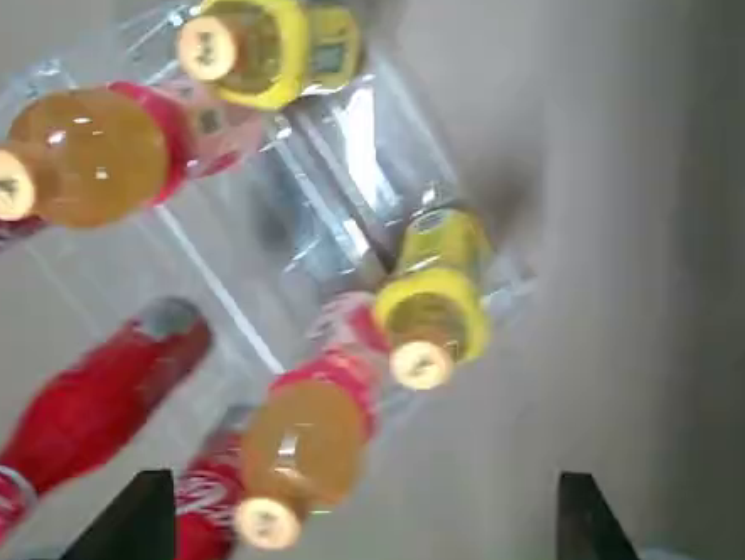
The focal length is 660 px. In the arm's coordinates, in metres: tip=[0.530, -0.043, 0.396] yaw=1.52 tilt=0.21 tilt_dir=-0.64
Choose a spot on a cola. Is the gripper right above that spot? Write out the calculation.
Cola: at (83, 420)
Going straight down, the gripper lands at: (459, 190)
Error right in the image ≈ -0.165 m
Error up in the image ≈ -0.065 m
Image right, in the arm's axes = (cos(yaw), sin(yaw)) = (cos(1.52), sin(1.52)) = (0.051, 0.999)
Image up, in the arm's axes = (-sin(yaw), cos(yaw)) = (-0.999, 0.051)
Move = error right × image right + error up × image up = -0.165 × (0.051, 0.999) + (-0.065) × (-0.999, 0.051) = (0.057, -0.168) m
Target = tip + move = (0.530, -0.043) + (0.057, -0.168) = (0.587, -0.211) m
Distance to move = √(0.057² + (-0.168)²) = 0.177 m
Lined up (within 0.02 m)? 0.177 ≥ 0.02, so no
